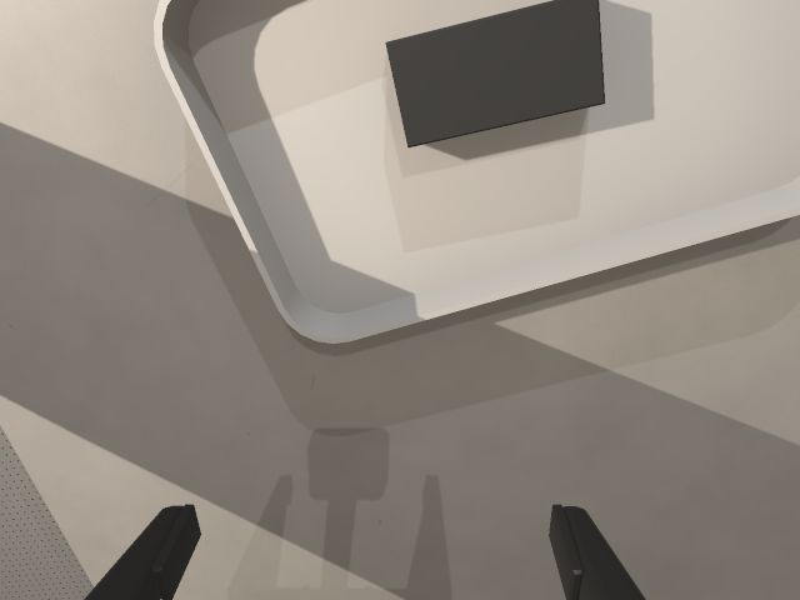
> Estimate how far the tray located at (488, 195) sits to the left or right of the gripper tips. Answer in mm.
39 mm to the right
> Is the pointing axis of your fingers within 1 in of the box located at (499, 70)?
No
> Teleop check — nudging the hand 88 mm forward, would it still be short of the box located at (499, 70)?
Yes
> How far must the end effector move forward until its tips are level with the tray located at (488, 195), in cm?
15.0 cm
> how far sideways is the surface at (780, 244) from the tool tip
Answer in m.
0.168 m to the right
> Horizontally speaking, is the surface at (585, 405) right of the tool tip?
Yes
